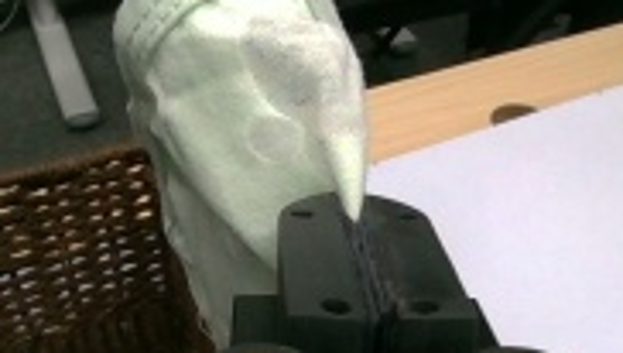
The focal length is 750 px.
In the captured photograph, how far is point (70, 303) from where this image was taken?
38.7 cm

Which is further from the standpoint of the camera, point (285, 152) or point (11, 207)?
point (11, 207)

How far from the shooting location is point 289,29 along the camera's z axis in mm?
130

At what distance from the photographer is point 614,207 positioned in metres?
0.50

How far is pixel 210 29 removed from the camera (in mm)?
130

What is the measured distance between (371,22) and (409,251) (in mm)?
1138

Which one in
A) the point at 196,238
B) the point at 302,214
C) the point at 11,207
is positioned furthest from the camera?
the point at 11,207

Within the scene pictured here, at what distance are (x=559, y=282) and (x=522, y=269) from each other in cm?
2.4

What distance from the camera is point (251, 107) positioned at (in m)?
0.13

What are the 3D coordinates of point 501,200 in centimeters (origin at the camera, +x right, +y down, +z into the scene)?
(12.7, 1.7, 50.2)

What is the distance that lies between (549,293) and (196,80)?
0.36 m

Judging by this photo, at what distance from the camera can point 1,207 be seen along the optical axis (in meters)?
0.33

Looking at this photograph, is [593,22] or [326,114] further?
[593,22]

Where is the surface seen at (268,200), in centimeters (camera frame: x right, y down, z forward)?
(-0.8, 0.4, 13.0)

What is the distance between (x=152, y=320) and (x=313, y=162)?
0.30 m

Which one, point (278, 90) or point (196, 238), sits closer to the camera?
point (278, 90)

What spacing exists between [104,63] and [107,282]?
1.46 meters

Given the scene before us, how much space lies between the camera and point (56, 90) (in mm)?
1615

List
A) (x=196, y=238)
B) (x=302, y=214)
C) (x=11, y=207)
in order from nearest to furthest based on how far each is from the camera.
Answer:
(x=302, y=214) < (x=196, y=238) < (x=11, y=207)

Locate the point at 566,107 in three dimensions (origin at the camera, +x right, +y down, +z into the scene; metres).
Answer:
(0.194, -0.051, 0.580)

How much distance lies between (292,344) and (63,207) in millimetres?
286

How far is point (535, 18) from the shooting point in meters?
1.65

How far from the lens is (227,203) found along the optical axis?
0.430ft
